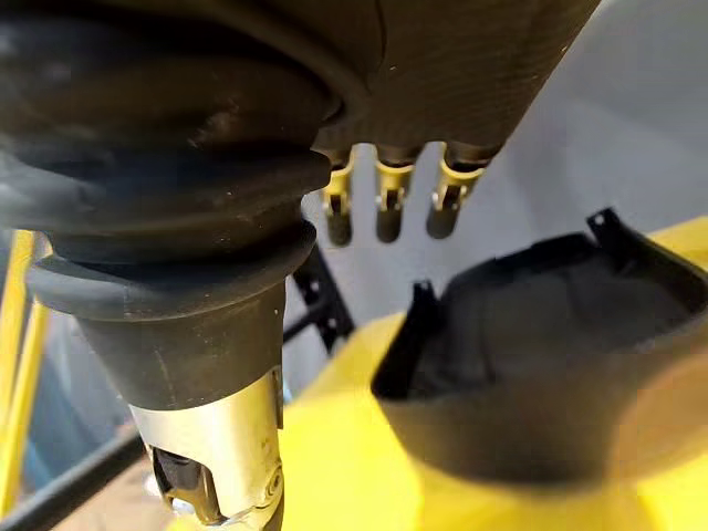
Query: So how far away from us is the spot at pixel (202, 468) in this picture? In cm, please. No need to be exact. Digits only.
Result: 8
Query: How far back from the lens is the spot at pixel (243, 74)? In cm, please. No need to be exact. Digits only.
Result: 5
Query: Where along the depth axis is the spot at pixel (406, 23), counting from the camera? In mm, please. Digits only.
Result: 63
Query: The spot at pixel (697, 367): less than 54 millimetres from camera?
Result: No.
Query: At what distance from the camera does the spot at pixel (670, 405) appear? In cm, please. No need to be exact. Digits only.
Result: 11
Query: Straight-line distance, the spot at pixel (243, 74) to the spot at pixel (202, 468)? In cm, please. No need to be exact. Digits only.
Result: 8
